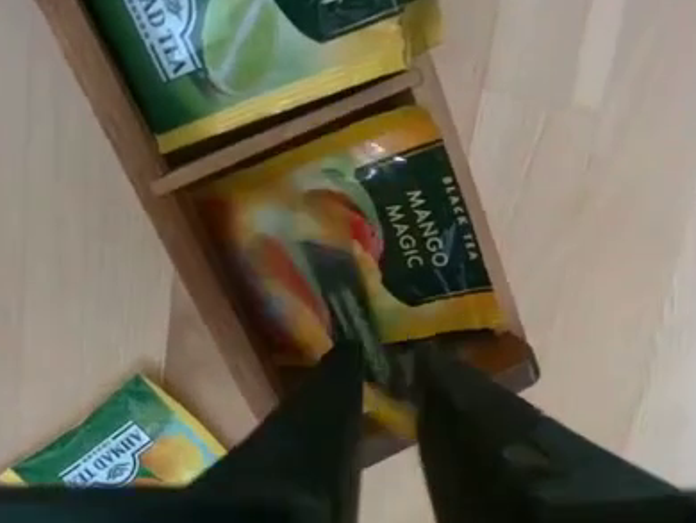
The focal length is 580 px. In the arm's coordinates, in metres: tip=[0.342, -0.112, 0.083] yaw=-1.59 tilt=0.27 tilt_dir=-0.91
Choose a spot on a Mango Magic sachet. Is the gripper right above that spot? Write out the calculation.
Mango Magic sachet: pixel (366, 257)
Going straight down, the gripper lands at: (318, 308)
Gap right in the picture ≈ 0.013 m
Gap up in the picture ≈ 0.014 m
Picture right, in the arm's axes = (cos(yaw), sin(yaw)) = (cos(-1.59), sin(-1.59)) = (-0.019, -1.000)
Picture up, in the arm's axes = (-sin(yaw), cos(yaw)) = (1.000, -0.019)
Move = gap right × picture right + gap up × picture up = 0.013 × (-0.019, -1.000) + 0.014 × (1.000, -0.019) = (0.014, -0.013) m
Goal = tip + move = (0.342, -0.112) + (0.014, -0.013) = (0.356, -0.125) m
Distance to move = √(0.014² + (-0.013)²) = 0.019 m
Lined up (within 0.02 m)? 0.019 < 0.02, so yes
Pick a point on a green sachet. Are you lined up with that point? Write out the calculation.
Green sachet: pixel (241, 27)
Going straight down, the gripper lands at: (318, 308)
Gap right in the picture ≈ -0.019 m
Gap up in the picture ≈ 0.069 m
Picture right, in the arm's axes = (cos(yaw), sin(yaw)) = (cos(-1.59), sin(-1.59)) = (-0.019, -1.000)
Picture up, in the arm's axes = (-sin(yaw), cos(yaw)) = (1.000, -0.019)
Move = gap right × picture right + gap up × picture up = -0.019 × (-0.019, -1.000) + 0.069 × (1.000, -0.019) = (0.069, 0.018) m
Goal = tip + move = (0.342, -0.112) + (0.069, 0.018) = (0.411, -0.094) m
Distance to move = √(0.069² + 0.018²) = 0.071 m
Lined up (within 0.02 m)? 0.071 ≥ 0.02, so no
